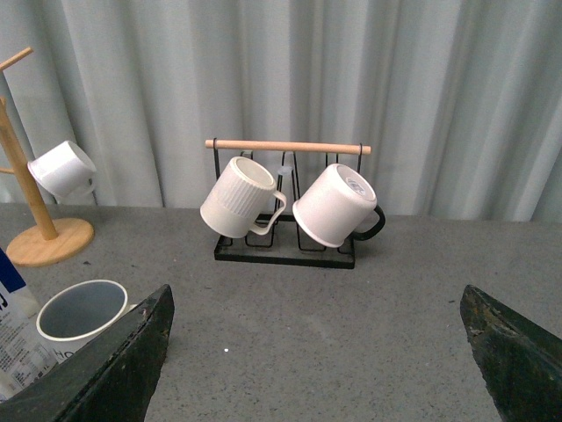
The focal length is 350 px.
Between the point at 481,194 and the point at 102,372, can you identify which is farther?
the point at 481,194

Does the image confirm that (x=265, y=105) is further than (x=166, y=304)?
Yes

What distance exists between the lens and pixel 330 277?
0.53 meters

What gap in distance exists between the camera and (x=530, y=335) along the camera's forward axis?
0.08m

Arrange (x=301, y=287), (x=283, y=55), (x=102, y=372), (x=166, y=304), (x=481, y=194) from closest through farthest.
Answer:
(x=102, y=372), (x=166, y=304), (x=301, y=287), (x=283, y=55), (x=481, y=194)

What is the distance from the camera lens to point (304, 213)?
49.6 cm

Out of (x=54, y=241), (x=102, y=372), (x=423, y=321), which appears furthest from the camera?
(x=54, y=241)

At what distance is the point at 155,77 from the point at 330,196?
38.1cm

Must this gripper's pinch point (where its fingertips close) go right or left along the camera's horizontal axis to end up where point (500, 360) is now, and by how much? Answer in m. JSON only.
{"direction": "right", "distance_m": 0.044}

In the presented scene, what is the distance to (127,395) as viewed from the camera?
0.07m

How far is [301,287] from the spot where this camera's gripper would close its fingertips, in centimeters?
42.4

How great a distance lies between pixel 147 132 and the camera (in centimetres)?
65.2

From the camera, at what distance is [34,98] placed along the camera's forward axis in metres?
0.60

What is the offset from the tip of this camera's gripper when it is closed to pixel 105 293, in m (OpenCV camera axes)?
(-0.202, 0.063, 0.283)

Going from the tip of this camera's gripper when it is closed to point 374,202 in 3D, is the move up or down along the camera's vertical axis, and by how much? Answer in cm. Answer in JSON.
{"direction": "up", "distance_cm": 4.0}

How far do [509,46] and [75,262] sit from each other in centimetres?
77.5

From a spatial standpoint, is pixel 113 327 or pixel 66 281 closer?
pixel 113 327

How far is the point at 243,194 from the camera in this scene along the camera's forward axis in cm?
48.6

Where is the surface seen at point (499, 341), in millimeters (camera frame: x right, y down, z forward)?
(52, 30, 83)

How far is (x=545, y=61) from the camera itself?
0.56m

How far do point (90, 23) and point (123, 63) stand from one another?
69 mm

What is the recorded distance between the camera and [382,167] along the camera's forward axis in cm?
69.2

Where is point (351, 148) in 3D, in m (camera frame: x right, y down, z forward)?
(0.104, -0.100, 0.519)

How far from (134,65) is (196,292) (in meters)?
0.40

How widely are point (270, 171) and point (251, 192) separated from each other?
108 mm

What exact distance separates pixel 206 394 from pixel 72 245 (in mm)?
379

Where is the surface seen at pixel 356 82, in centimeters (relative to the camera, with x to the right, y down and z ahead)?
(12.5, -22.3, 58.4)
